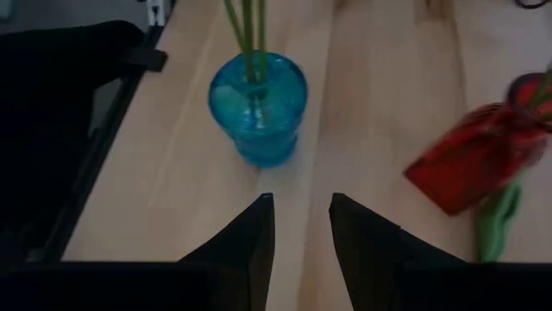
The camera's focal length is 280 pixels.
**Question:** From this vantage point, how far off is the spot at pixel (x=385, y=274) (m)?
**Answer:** 0.063

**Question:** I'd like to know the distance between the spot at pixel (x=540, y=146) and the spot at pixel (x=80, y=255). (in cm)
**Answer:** 32.8

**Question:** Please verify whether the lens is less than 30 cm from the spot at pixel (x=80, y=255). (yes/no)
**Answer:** yes

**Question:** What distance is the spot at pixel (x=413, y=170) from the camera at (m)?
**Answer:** 0.230

